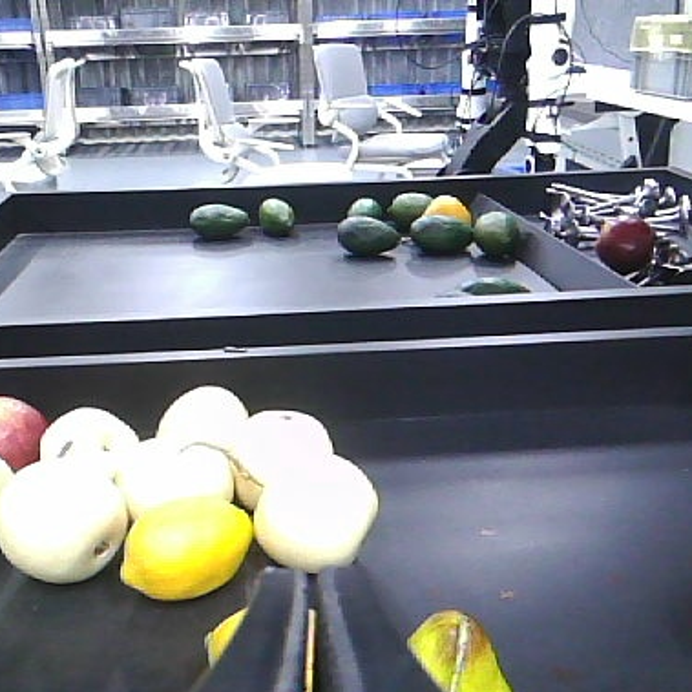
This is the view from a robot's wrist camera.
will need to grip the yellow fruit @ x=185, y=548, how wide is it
Approx. 80 millimeters
